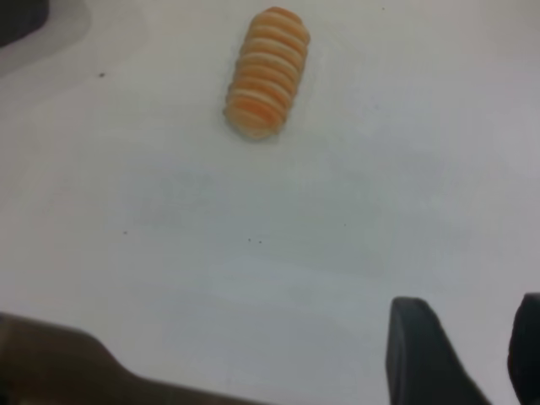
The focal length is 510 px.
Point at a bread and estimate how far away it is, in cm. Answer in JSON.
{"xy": [263, 89], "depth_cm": 47.7}
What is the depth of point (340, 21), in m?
0.57
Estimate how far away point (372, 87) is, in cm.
53.5
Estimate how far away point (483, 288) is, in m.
0.45
